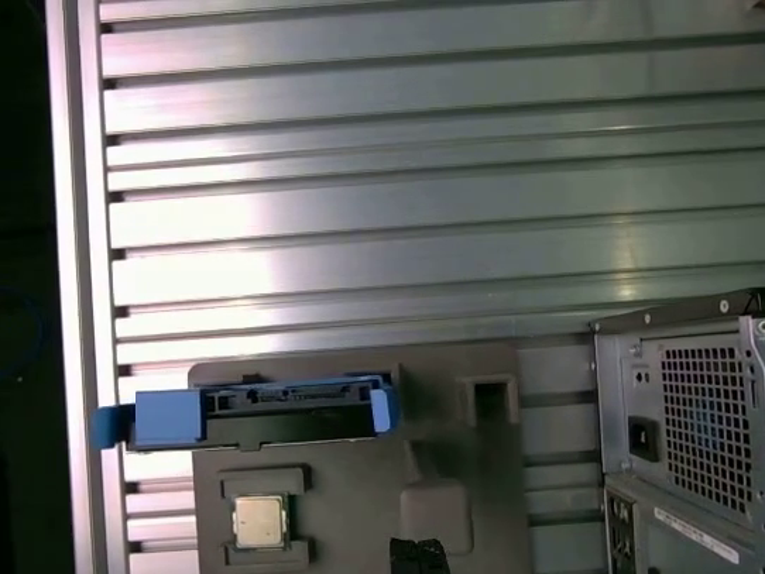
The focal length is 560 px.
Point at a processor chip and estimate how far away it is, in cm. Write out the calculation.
Position in the image: (260, 515)
Edges: (233, 522), (285, 522)
Span in the image = 285 − 233 = 52 px
Real span ≈ 3.3 cm
Distance = focal length × real span / span in the image = 560 × 3.3 / 52 = 35.5 cm
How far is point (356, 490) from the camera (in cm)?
36.5
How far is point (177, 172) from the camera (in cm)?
38.2
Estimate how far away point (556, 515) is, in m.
0.372
